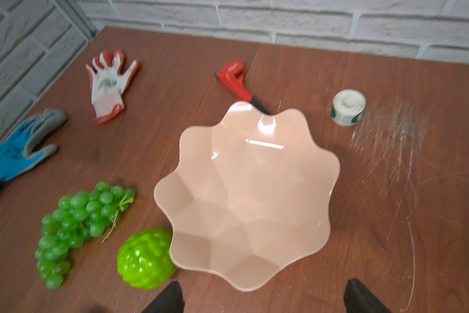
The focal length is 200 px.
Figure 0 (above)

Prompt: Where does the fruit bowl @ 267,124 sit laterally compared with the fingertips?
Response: Right: 0.3 inches

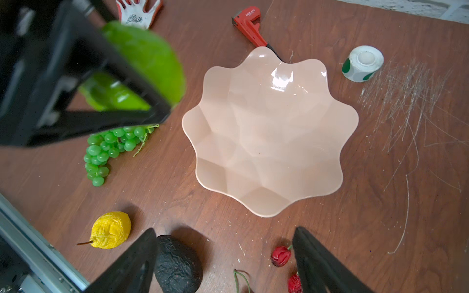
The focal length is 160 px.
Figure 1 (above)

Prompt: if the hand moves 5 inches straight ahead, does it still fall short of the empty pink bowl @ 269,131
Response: Yes

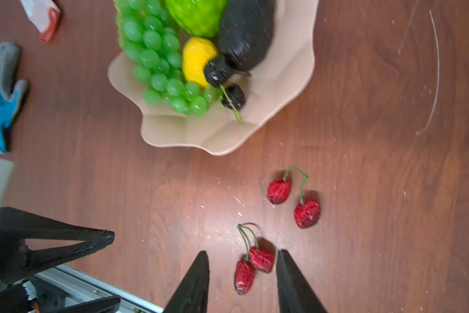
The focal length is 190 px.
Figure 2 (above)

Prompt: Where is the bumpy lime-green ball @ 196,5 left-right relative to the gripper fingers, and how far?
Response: Left: 1.8 inches

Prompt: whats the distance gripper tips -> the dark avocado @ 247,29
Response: 7.5 inches

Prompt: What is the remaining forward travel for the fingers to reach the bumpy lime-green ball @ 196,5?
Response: 7.2 inches

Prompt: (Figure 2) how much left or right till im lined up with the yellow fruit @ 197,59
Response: Left: 1.9 inches

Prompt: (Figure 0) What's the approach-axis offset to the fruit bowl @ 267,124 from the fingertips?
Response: 10.8 inches

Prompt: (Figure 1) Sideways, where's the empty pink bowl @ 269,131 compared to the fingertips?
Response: Right: 3.3 inches

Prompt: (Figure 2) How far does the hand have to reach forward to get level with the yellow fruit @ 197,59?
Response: 7.0 inches

